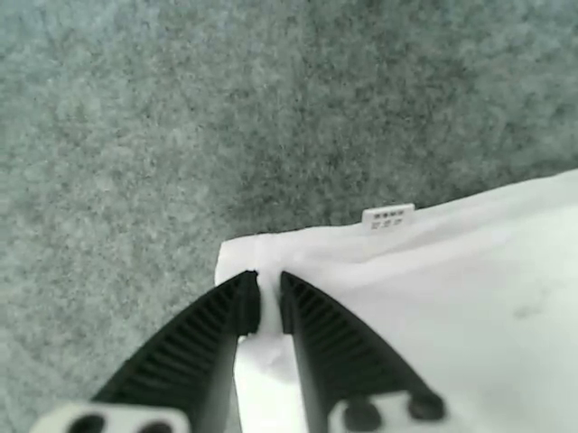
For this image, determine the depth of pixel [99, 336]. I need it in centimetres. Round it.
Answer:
15 cm.
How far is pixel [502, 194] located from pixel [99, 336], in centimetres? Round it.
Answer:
Around 14 cm, point to point.
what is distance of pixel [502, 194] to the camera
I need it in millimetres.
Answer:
Pixel [502, 194] sits about 126 mm away.
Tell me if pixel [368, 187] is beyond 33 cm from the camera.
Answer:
no
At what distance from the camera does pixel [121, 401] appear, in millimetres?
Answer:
Looks like 78 mm.
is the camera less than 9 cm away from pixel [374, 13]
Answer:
no
